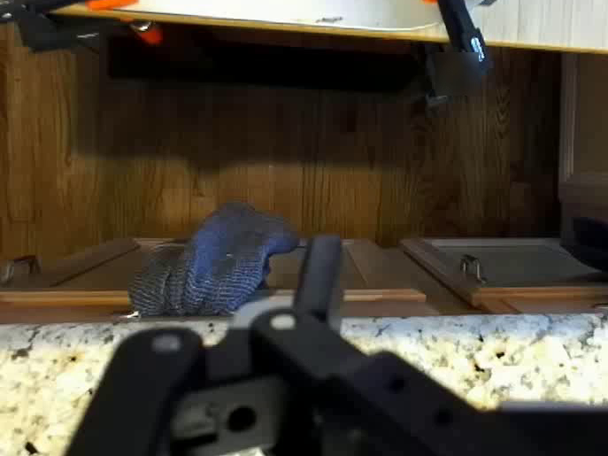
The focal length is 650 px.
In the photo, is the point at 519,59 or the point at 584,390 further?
the point at 519,59

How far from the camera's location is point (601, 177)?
1133 millimetres

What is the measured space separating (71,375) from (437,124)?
1.13 m

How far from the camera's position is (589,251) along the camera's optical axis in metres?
0.77

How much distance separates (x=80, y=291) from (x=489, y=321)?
1.457ft

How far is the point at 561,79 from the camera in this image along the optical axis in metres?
1.33

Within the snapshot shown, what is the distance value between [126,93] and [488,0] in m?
1.09

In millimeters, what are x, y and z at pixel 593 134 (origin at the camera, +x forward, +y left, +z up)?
(1168, -550, 179)

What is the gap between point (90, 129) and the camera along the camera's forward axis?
145.1 centimetres

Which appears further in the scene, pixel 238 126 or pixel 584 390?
pixel 238 126

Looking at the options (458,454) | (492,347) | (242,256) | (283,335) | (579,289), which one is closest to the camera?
(458,454)

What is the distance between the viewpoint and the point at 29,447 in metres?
0.50

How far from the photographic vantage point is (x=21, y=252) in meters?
1.47

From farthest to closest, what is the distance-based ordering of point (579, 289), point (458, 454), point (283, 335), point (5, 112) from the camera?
point (5, 112)
point (579, 289)
point (283, 335)
point (458, 454)

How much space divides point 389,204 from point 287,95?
33.5 cm

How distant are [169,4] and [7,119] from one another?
1099mm

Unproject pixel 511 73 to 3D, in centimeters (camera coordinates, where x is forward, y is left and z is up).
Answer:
(145.7, -48.3, 36.3)

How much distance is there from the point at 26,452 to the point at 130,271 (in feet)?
1.40

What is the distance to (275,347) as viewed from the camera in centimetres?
11.1

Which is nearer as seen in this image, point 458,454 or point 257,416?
point 458,454

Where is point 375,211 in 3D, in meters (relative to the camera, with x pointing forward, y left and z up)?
(1.471, -0.165, 0.039)

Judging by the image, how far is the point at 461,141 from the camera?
57.60 inches

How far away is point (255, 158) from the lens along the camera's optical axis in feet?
4.79
